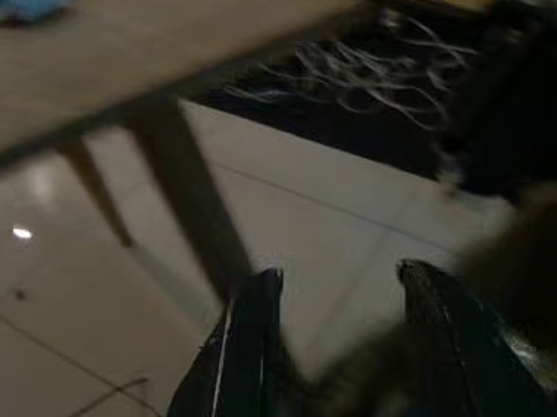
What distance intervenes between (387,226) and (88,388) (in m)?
0.626

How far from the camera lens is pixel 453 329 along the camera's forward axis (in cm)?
8.4

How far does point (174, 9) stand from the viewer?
1.167 feet

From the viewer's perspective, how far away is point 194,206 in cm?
51.5

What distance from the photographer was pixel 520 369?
7.9 cm

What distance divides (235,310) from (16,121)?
0.723 feet

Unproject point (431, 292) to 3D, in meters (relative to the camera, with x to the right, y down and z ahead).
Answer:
(0.024, 0.013, 0.094)

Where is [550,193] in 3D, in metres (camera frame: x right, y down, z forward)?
(0.210, -0.012, 0.459)

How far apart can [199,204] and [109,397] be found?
1.981 ft

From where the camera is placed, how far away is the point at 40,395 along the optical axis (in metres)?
1.003

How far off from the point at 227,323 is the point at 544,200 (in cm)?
43.2

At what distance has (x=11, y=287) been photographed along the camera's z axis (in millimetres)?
1176

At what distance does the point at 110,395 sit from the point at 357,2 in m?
0.825

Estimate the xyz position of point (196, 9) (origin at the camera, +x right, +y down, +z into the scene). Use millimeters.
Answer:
(-49, -117, 354)

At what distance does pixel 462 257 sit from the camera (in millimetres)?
426

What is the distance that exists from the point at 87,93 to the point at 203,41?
70mm

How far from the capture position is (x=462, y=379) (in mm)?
76

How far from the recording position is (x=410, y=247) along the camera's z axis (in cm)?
116.6
